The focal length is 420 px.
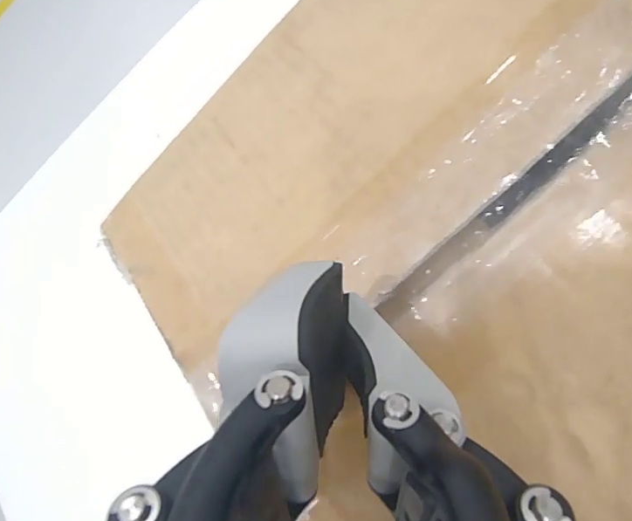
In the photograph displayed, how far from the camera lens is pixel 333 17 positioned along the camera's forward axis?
0.171 metres

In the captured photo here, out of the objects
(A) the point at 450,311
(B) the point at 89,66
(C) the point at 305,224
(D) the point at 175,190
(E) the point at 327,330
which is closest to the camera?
(E) the point at 327,330

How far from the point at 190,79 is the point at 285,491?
0.415m

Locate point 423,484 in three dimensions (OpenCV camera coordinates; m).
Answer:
(0.020, 0.042, 0.074)

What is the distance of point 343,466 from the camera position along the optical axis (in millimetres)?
137

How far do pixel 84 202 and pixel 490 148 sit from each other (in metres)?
0.429

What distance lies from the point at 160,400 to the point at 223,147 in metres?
0.269

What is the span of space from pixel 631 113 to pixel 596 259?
0.046 meters

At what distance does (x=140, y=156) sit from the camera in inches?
16.78

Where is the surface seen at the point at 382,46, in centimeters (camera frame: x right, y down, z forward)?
(2.5, -7.9, 16.0)

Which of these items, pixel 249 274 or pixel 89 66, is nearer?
pixel 249 274

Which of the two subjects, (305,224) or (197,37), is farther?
(197,37)

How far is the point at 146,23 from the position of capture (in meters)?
1.386

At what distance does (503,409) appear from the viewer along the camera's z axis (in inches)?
4.44

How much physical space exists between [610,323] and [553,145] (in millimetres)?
57

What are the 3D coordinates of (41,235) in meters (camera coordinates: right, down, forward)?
(-0.296, -0.027, 0.464)

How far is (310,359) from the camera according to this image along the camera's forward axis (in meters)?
0.101

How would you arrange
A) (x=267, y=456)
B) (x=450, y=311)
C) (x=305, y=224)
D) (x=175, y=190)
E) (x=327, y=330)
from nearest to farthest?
(x=267, y=456)
(x=327, y=330)
(x=450, y=311)
(x=305, y=224)
(x=175, y=190)

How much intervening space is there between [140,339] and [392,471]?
351 mm

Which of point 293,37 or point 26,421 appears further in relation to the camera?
point 26,421

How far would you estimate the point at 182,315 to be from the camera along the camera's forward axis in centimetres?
17.2

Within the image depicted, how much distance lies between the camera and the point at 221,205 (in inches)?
6.88

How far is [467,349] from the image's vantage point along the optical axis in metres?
0.122
